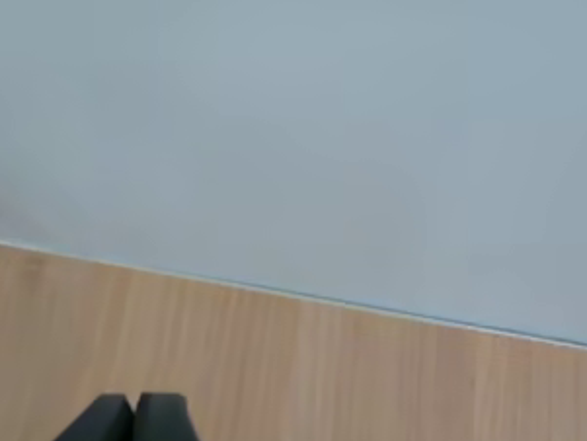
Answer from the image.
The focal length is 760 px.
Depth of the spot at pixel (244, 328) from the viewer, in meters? 0.357 meters, roughly.
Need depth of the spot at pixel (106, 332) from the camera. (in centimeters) 34.8 centimeters from the camera.
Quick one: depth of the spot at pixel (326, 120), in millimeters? Looks like 260 millimeters.
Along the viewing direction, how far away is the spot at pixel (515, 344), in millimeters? Around 365 millimeters.
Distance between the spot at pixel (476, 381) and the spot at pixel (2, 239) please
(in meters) The distance is about 0.238 meters.
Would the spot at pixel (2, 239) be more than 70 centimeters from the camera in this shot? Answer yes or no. No
